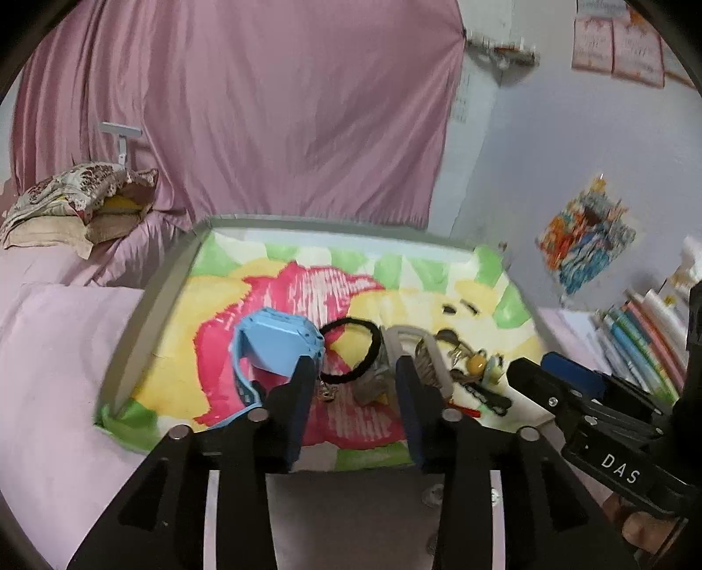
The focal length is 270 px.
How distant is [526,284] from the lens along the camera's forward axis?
2.772 ft

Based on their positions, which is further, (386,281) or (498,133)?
(498,133)

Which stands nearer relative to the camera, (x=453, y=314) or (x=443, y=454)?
(x=443, y=454)

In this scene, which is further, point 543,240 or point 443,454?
point 543,240

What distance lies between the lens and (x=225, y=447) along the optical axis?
5.9 centimetres

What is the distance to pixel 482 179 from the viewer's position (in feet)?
3.50

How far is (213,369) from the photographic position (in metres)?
0.16

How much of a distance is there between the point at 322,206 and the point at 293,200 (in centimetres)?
12.8

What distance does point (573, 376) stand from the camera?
0.13m

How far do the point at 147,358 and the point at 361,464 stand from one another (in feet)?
0.52

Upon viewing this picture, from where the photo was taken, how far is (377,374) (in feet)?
0.52

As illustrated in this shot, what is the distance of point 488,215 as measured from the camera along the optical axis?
1.06 m

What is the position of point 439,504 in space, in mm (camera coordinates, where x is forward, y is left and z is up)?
(118, -52, -125)

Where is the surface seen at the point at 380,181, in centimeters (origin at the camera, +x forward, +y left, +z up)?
(107.2, -11.6, 48.6)

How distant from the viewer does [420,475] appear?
0.13 metres

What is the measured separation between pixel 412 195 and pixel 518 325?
101.8cm

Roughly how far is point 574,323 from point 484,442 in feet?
1.21

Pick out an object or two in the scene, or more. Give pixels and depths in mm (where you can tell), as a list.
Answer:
- small silver pendant (326,391): 165 mm
- tray (167,285): 190 mm
- blue watch (277,342): 154 mm
- black hair tie (356,351)
- pink curtain (246,110): 803 mm
